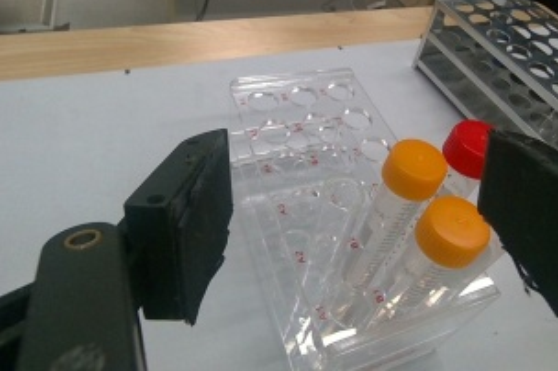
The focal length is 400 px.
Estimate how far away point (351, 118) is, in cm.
22.6
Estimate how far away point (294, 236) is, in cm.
16.9
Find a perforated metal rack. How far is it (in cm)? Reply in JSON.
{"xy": [503, 57], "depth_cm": 29.8}
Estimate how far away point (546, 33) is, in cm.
32.8
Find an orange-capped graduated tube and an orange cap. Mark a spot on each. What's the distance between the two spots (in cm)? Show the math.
Orange-capped graduated tube: pixel (441, 263), depth ≈ 12.3 cm
Orange cap: pixel (452, 228), depth ≈ 12.0 cm
Gap across the image ≈ 1.2 cm
Depth gap = 12.3 - 12.0 = 0.3 cm
Straight-line distance = sqrt(gap across the image^2 + depth gap^2) = sqrt(1.2^2 + 0.3^2) = 1.2 cm
